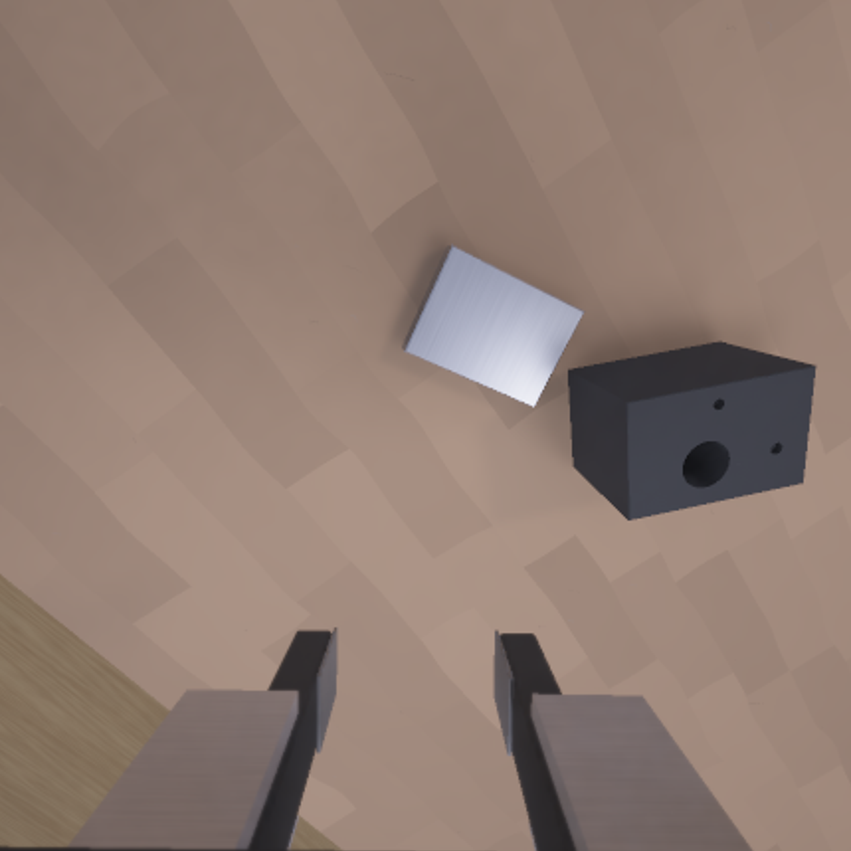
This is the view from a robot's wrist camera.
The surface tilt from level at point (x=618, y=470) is 89 deg.
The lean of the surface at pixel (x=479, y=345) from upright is 90 deg.
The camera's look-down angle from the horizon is 69 deg.
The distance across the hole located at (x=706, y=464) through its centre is 0.9in.
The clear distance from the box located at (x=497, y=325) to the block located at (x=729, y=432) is 0.5in.
